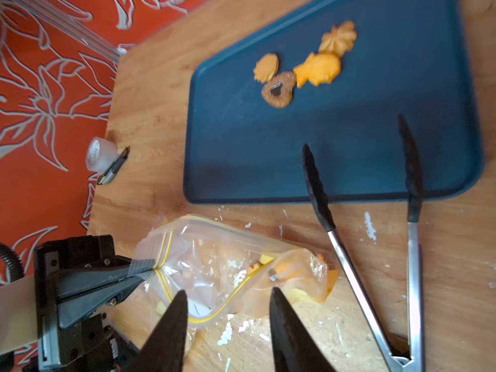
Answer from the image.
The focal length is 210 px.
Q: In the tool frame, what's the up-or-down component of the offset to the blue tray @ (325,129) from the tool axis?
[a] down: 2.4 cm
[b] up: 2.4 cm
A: [b]
